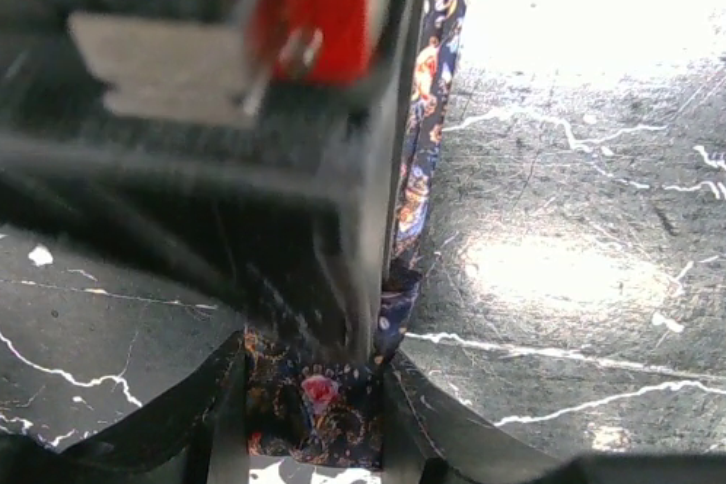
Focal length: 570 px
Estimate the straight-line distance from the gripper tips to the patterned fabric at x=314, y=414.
The fingertips are 23 millimeters from the patterned fabric at x=314, y=414.
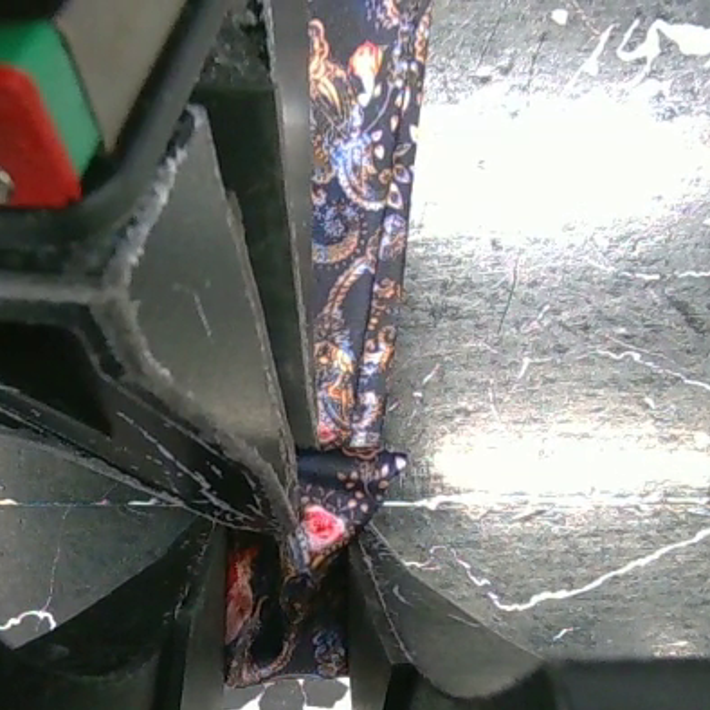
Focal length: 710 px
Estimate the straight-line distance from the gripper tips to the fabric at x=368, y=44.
The fingertips are 92 millimeters from the fabric at x=368, y=44.
